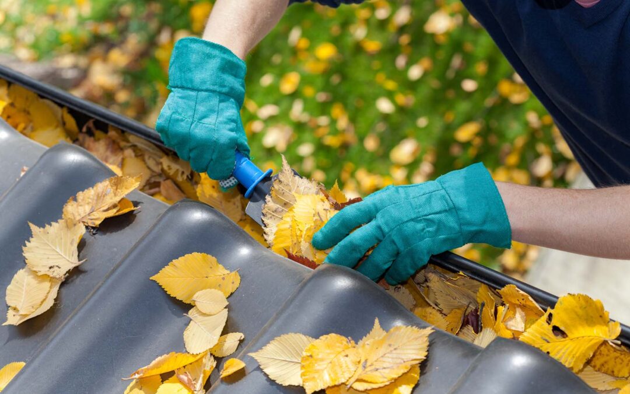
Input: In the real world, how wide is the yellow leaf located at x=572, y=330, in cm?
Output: 9.9
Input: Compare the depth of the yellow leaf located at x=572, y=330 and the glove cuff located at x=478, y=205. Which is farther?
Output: glove cuff
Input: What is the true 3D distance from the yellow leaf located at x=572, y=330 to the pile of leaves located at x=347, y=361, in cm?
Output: 23.2
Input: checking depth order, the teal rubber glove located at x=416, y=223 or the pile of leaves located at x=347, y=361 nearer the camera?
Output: pile of leaves
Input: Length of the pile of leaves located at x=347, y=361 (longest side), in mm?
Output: 169
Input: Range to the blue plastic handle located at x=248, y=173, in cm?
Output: 111.7
